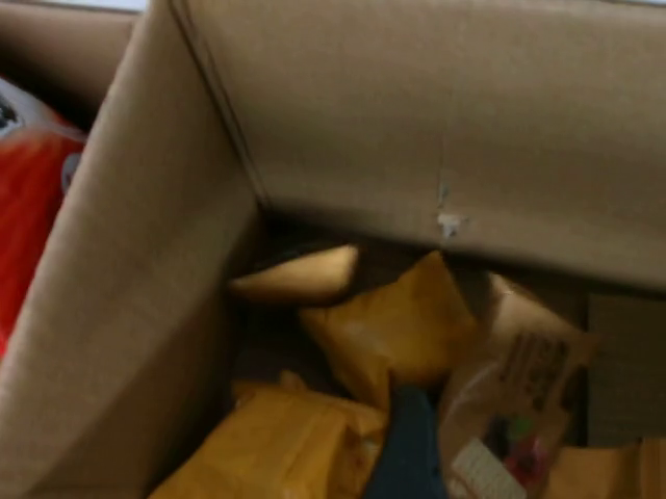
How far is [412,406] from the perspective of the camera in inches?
4.09

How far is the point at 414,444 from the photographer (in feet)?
0.305

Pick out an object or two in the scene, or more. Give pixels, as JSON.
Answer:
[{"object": "box", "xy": [416, 114]}, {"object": "tan printed snack packet", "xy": [520, 379]}]

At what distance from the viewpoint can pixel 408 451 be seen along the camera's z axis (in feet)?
0.298

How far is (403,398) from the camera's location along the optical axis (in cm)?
10.8
